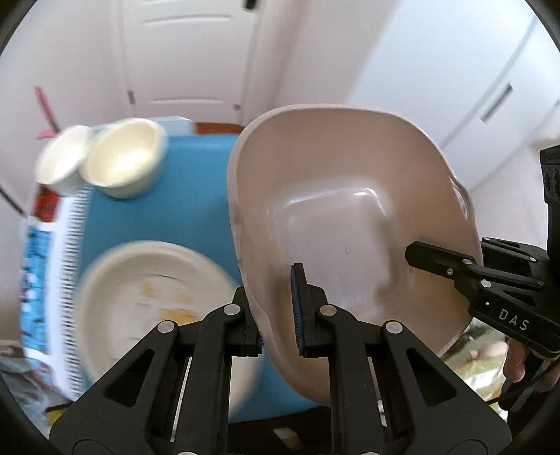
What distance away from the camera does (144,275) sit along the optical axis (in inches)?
7.75

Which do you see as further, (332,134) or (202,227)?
(202,227)

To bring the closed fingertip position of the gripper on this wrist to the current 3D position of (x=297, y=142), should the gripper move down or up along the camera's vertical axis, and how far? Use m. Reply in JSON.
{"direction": "up", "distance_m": 0.086}

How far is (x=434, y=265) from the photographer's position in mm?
113

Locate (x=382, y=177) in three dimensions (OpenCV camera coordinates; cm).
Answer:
(8.9, -3.8, 16.4)

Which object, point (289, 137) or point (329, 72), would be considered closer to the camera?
point (289, 137)

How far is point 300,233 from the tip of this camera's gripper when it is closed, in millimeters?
41

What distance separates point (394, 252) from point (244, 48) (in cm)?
123.5

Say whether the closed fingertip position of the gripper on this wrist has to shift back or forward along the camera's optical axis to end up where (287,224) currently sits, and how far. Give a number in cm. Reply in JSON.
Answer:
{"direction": "forward", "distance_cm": 2.7}

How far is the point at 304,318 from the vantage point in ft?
0.244

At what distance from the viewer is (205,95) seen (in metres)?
1.128

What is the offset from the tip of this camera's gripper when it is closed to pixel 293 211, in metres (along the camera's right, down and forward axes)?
(0.012, -0.043, 0.031)

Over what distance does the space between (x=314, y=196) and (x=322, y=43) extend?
75.0cm

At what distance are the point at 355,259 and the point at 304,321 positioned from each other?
0.097 metres

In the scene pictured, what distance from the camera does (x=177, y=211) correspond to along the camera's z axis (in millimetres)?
254

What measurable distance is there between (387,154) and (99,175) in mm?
331

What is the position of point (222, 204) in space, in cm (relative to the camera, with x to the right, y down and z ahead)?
(-7.2, -2.3, 27.4)

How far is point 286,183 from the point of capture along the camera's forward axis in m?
0.154

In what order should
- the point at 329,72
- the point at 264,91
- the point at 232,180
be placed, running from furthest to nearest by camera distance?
the point at 264,91 > the point at 329,72 > the point at 232,180

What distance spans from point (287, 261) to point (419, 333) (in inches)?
4.66

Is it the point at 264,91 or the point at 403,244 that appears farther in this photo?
the point at 264,91

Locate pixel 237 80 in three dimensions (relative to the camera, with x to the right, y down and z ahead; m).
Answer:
(-0.238, -0.849, 1.059)

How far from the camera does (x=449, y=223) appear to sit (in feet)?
0.408

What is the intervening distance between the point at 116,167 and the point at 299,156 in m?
0.270

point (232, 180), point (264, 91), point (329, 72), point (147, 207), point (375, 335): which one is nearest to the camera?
point (375, 335)

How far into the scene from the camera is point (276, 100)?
1.222 metres

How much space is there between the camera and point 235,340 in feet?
0.218
